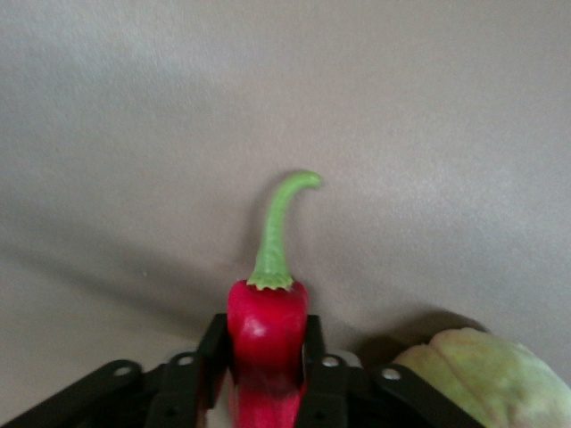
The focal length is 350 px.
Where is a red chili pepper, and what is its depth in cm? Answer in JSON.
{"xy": [268, 303], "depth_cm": 13.0}
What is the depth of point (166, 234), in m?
0.153
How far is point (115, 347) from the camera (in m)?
0.162
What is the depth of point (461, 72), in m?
0.143
